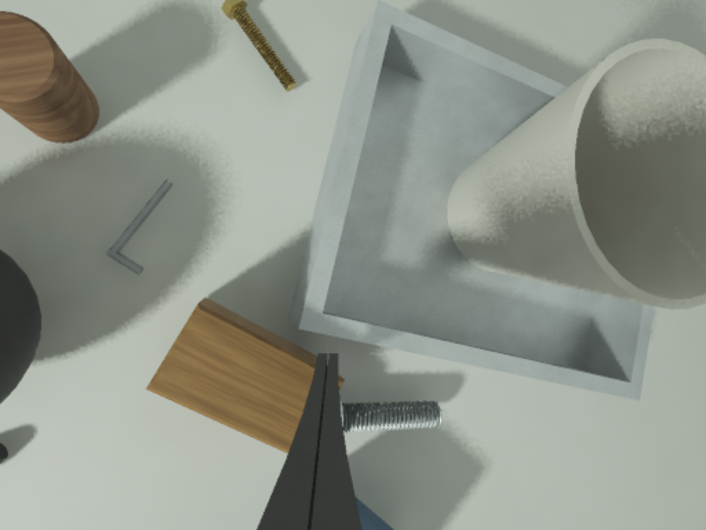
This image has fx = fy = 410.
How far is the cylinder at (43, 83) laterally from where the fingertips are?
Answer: left 3.2 in
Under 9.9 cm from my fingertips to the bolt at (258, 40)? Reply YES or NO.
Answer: NO
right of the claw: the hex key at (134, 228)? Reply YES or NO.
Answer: NO
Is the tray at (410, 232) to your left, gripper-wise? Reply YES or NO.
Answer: NO
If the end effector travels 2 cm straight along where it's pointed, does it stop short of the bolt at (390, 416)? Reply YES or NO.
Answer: YES
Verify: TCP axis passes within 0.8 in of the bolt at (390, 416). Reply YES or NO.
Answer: NO
